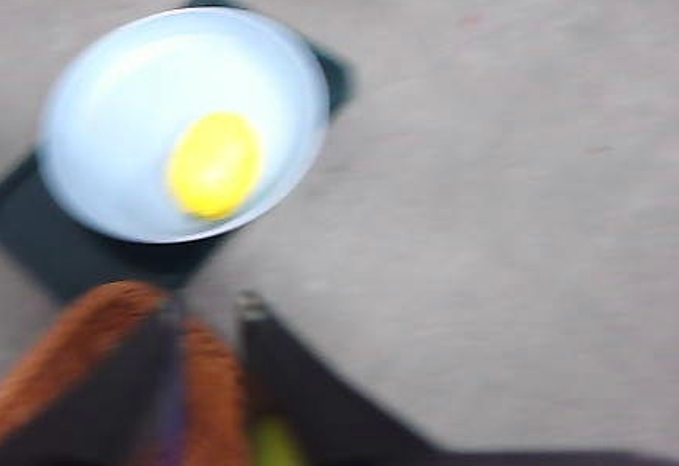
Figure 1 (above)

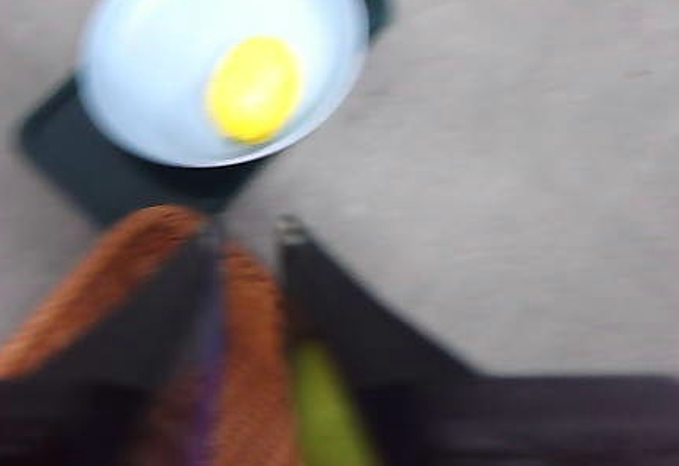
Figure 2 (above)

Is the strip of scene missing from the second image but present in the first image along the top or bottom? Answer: top
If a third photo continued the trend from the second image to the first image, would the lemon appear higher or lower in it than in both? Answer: lower
